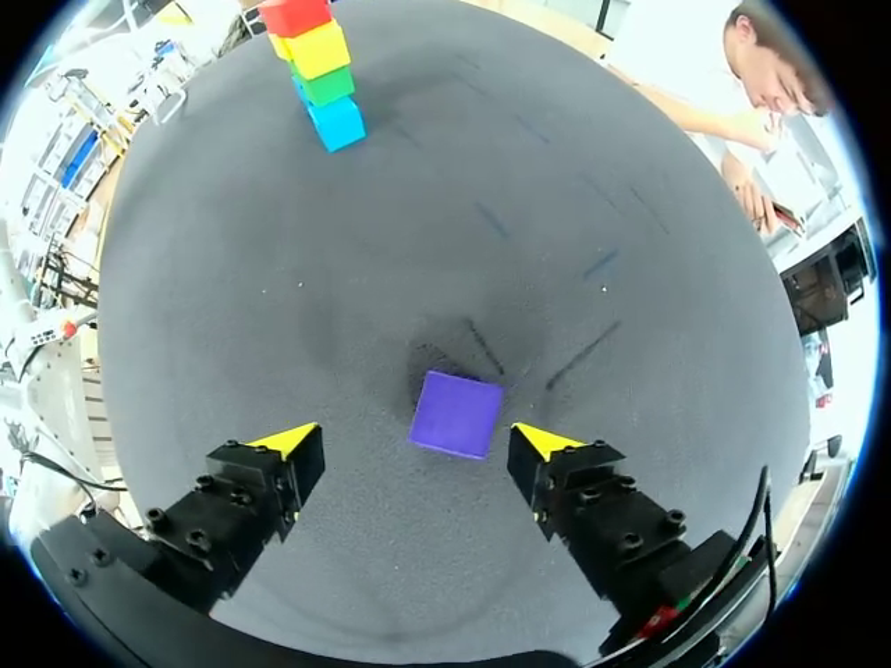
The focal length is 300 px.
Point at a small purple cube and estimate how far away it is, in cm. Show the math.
Pixel: (455, 416)
Edge pixels: (417, 405), (494, 425)
Size in pixels = √((494 − 417)² + (425 − 405)²) = 80 px
True size ≈ 3.0 cm
Depth = focal length × true size ÷ size in pixels = 300 × 3.0 ÷ 80 = 11.2 cm
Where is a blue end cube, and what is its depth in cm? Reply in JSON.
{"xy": [338, 124], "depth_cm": 16.2}
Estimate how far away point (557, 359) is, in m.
0.137
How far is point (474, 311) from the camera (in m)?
0.146
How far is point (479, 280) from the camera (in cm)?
14.9
